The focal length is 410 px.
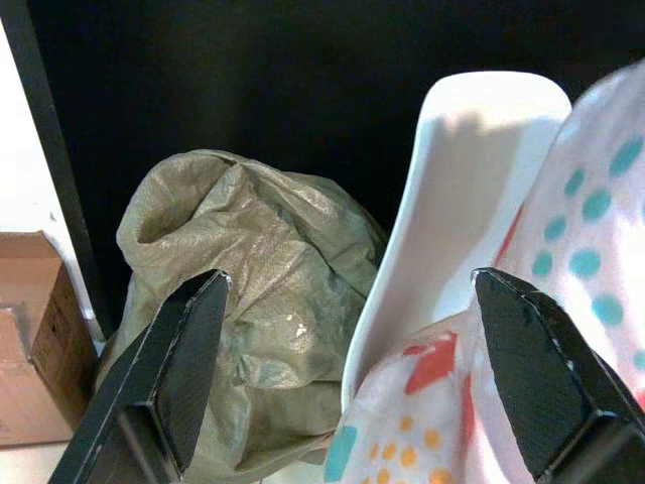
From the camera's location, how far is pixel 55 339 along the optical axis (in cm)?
66.7

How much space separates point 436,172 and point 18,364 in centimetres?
63.3

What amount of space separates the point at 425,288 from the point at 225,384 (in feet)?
1.035

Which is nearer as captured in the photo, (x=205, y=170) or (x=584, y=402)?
(x=584, y=402)

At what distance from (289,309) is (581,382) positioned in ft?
1.573

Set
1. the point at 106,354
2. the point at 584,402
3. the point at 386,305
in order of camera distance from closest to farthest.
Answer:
the point at 584,402, the point at 386,305, the point at 106,354

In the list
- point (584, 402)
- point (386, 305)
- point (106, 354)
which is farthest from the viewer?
point (106, 354)

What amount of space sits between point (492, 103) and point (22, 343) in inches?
28.07

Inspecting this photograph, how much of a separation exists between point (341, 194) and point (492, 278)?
0.494 meters

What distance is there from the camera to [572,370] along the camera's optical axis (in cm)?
7.4

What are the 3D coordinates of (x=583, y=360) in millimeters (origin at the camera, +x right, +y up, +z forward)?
(47, -22, 75)

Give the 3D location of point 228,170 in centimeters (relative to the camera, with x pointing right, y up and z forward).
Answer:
(-12.0, 8.7, 50.8)

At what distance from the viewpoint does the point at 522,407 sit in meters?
0.088

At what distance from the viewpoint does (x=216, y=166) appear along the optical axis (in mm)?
521

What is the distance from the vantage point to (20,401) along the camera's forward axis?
65.7 cm

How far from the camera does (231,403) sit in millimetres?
595

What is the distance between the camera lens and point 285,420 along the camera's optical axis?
25.54 inches

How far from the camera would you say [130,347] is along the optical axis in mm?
77

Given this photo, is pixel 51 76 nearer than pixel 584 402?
No

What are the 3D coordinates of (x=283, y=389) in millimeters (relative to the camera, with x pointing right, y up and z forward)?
(-64, -226, 630)

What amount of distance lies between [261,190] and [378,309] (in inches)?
8.15

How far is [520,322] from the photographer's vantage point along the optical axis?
90 mm

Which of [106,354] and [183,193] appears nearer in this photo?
[183,193]
